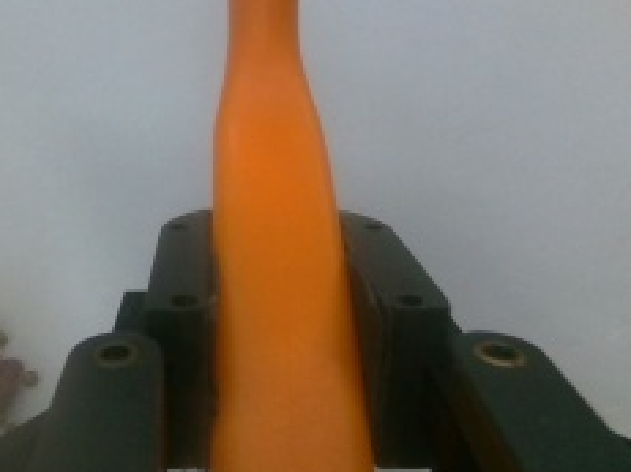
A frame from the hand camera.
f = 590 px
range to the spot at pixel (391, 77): 243 millimetres
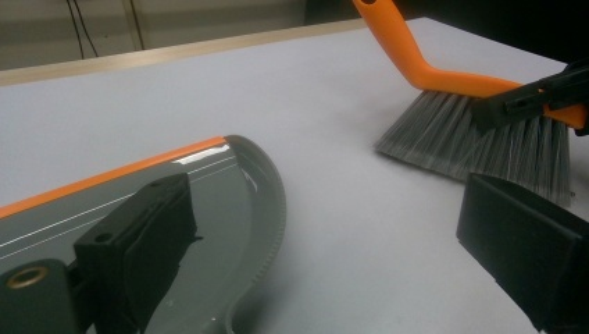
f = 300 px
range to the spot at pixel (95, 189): 197 millimetres
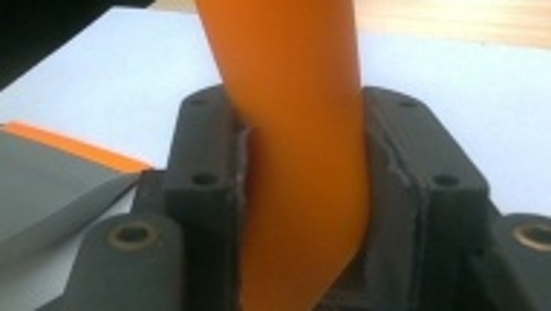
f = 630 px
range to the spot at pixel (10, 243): 349 millimetres
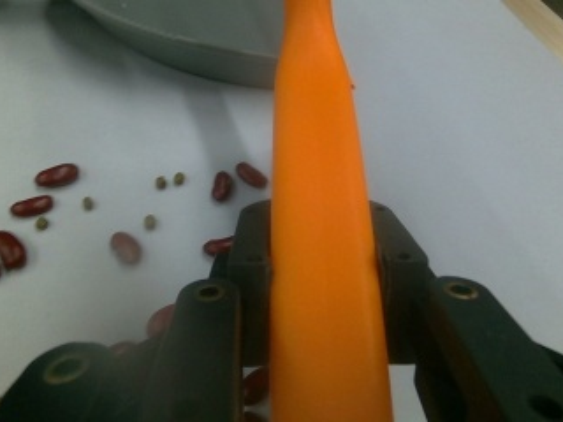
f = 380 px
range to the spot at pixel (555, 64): 271 millimetres
